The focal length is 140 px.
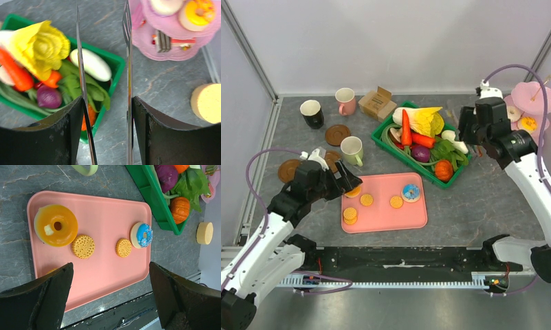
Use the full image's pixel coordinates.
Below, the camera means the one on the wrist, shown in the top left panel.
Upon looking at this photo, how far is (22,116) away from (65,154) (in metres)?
0.436

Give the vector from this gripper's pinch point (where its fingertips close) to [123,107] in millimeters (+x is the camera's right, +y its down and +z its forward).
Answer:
(43, 58, 261)

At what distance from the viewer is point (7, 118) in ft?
1.433

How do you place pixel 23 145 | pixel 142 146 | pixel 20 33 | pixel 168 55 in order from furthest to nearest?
pixel 168 55 > pixel 20 33 > pixel 142 146 > pixel 23 145

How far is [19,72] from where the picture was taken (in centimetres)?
35.4

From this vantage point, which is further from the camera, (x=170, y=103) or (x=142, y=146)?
(x=170, y=103)

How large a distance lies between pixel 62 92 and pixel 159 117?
341 millimetres

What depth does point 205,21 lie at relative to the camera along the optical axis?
276mm

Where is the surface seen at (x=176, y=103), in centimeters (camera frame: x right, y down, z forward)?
(19.9, 6.1, 39.9)

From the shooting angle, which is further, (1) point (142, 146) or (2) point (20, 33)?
(2) point (20, 33)

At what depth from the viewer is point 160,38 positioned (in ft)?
1.261

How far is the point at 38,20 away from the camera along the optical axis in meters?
0.448

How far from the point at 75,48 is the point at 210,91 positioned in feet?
1.264

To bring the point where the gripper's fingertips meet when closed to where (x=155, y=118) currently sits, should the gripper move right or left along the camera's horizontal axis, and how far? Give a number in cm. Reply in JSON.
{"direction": "right", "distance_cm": 3.0}

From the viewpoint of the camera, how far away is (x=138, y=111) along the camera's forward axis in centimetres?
11.7

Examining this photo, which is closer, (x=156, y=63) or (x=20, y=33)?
(x=20, y=33)

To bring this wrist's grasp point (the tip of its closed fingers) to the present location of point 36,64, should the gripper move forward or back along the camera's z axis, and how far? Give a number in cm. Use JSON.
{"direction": "forward", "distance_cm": 15.7}

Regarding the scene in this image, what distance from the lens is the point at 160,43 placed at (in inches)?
15.08

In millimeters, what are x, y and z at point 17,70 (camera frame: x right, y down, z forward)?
(-242, -34, 352)

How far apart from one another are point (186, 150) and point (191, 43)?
0.400 m

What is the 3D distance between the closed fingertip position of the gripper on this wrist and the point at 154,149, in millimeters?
78

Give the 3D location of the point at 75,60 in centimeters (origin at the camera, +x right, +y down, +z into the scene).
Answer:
(-9.4, -6.2, 36.8)

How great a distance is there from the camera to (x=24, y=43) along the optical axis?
0.947ft

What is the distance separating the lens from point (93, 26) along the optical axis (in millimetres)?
432

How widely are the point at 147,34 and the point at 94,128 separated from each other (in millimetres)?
313

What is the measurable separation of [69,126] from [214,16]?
0.341 metres

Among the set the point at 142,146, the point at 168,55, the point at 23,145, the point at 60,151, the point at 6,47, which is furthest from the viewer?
the point at 168,55
